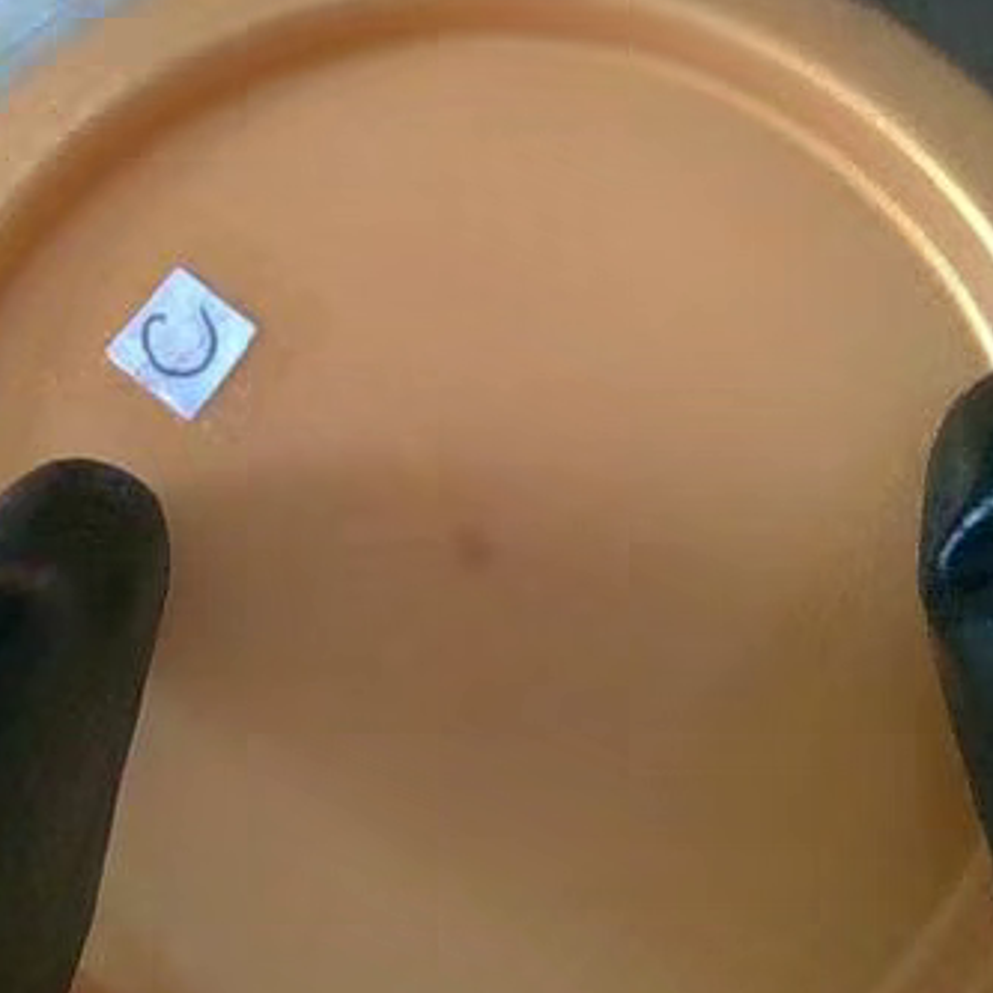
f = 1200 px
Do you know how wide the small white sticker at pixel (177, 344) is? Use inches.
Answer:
About 0.4 inches
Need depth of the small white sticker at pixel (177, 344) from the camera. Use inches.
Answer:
About 4.4 inches
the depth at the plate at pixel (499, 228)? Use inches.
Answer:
About 4.5 inches
